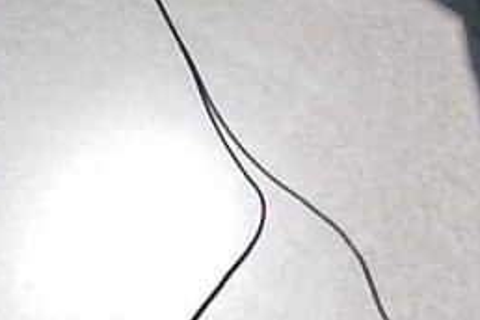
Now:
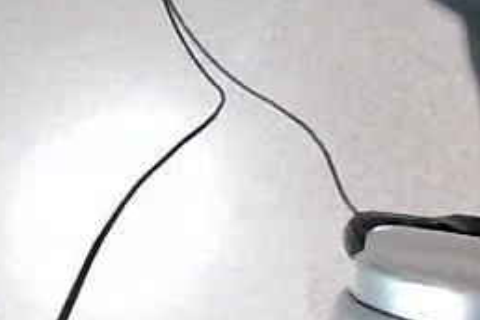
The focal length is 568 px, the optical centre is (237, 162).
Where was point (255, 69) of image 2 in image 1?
[275, 164]
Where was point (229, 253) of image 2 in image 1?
out of view
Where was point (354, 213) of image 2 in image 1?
out of view
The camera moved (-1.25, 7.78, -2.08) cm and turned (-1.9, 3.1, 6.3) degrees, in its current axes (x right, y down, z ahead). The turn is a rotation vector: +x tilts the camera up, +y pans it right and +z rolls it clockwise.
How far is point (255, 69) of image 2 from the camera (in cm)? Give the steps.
Same point in image 1: (275, 164)
Lens distortion: small
With the camera's turn undone = (275, 164) rotated by (1.9, -3.1, -6.3) degrees = (243, 143)
Parallax in y = 143 - 69 = 74 px
Pixels from centre = 143 - 162 = -19 px
Depth = (focal length · move down - pixels from centre · move ahead) / parallax = (568 · 7.78 - (-19) · (-2.08)) / 74 = (4419.04 - 39.52) / 74 = 4379.52 / 74 = 59.2 cm
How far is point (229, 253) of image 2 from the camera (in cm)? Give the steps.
Same point in image 1: out of view, so can't triangulate
Estimated depth ≈ 56.3 cm
